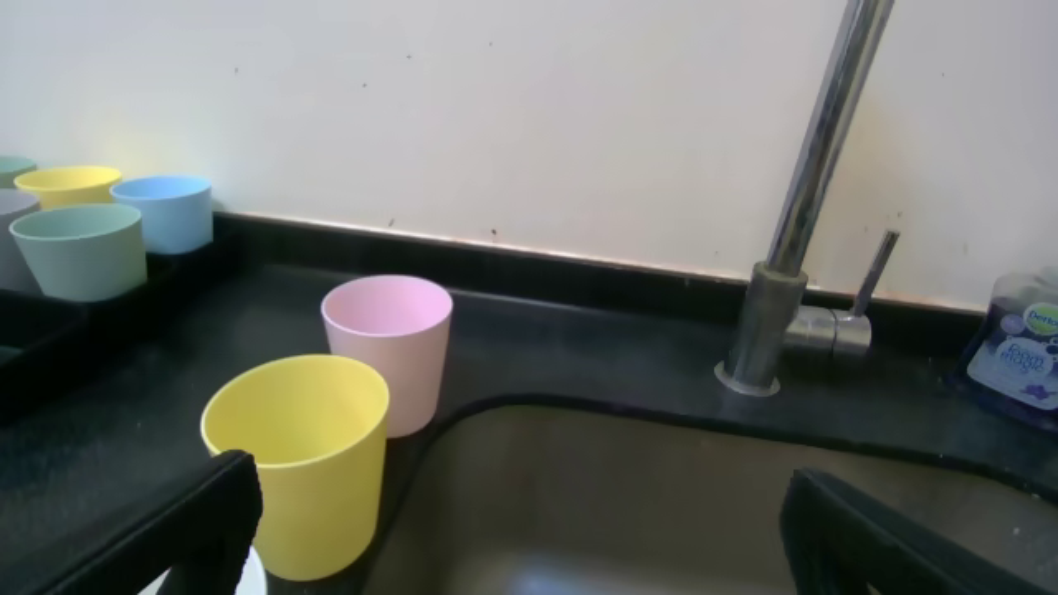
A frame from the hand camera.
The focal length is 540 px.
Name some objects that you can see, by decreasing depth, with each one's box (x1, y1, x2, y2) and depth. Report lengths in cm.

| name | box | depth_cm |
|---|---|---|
| yellow cup | [13, 165, 121, 210] | 47.9 |
| light blue cup | [111, 175, 213, 255] | 45.6 |
| purple soap bottle | [957, 268, 1058, 433] | 40.0 |
| metal faucet | [716, 0, 899, 397] | 38.0 |
| light green cup | [10, 203, 147, 302] | 36.9 |
| pink cup | [321, 276, 453, 438] | 36.0 |
| black tray | [0, 226, 243, 425] | 33.2 |
| dark sink | [365, 407, 1058, 595] | 30.9 |
| yellow cup | [200, 355, 388, 580] | 27.6 |

